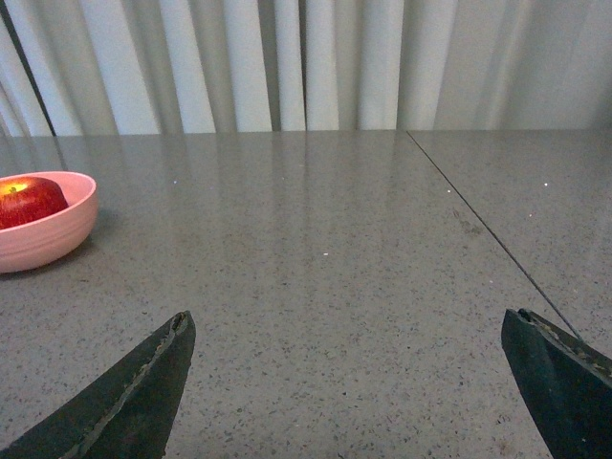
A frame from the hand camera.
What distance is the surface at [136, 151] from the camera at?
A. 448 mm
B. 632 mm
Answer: B
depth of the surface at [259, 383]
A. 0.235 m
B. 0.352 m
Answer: A
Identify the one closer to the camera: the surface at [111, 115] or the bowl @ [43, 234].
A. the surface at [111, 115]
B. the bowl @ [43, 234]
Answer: B
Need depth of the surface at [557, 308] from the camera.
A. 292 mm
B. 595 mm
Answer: A
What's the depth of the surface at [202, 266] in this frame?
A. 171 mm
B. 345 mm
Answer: B
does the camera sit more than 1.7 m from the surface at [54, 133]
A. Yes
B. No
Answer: B
